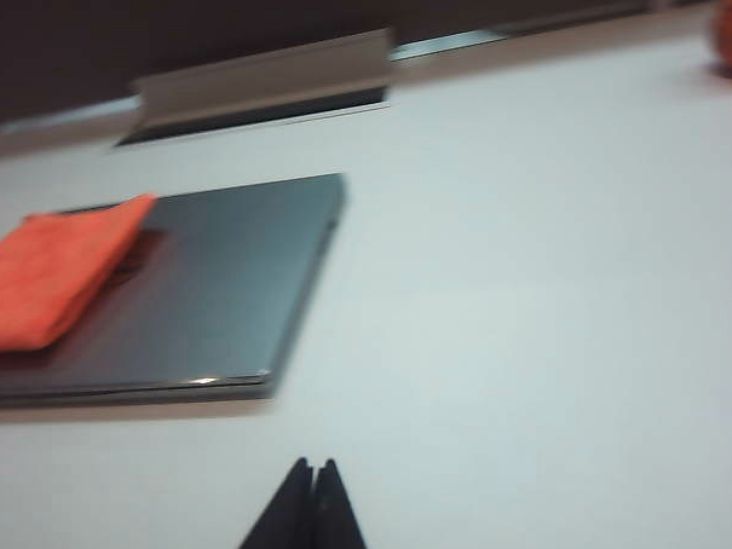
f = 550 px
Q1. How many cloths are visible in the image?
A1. There is one cloth visible.

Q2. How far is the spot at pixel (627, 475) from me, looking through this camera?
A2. About 232 millimetres

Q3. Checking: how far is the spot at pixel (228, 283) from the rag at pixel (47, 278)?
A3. About 149 millimetres

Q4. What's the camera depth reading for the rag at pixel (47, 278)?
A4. About 421 millimetres

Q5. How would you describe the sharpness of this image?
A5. Blurry and soft

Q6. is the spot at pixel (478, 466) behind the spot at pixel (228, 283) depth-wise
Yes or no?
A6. No

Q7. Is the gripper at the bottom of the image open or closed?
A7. The gripper appears to be closed, or very nearly so.

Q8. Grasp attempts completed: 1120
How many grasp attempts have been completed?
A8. 1120 grasp attempts

